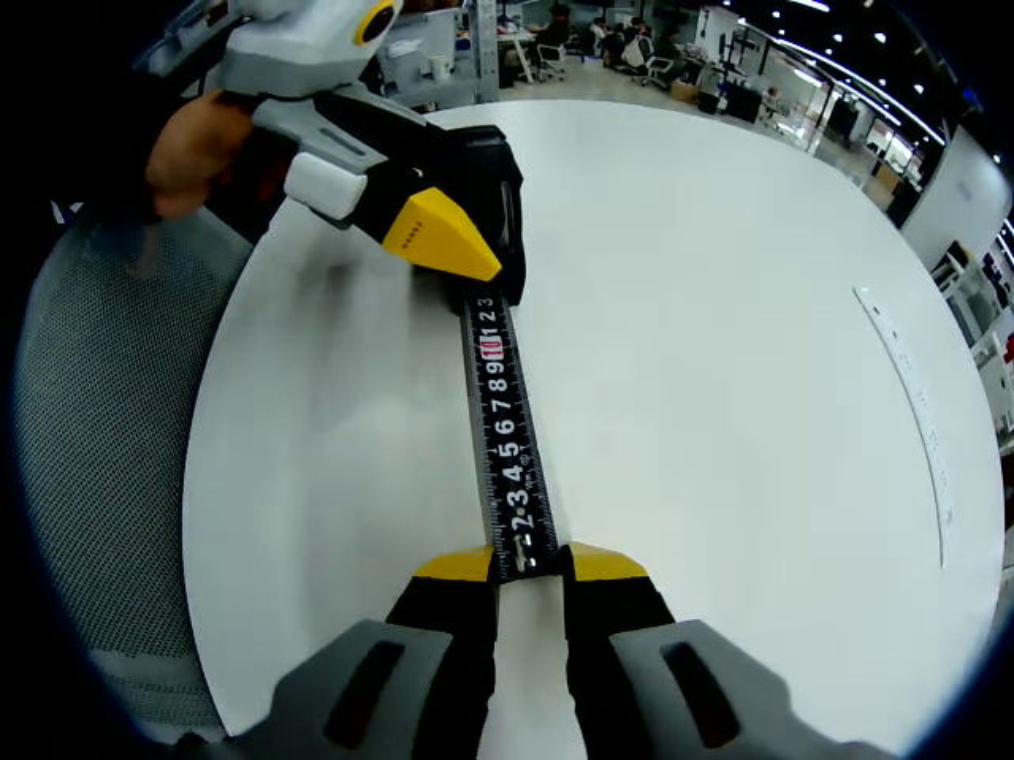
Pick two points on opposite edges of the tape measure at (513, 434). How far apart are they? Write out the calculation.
True size ~ 2.5 cm
Endpoints: (474, 440), (535, 431)
Size in pixels = sqrt((535 - 474)**2 + (440 - 431)**2) = 62 px
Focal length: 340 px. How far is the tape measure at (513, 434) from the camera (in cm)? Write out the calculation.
Depth = focal length * true size / size in pixels = 340 * 2.5 / 62 = 13.7 cm
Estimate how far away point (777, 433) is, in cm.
14.2
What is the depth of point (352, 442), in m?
0.15
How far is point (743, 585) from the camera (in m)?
0.11
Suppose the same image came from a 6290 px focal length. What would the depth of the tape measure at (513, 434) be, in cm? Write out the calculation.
Depth = focal length * true size / size in pixels = 6290 * 2.5 / 62 = 253.6 cm
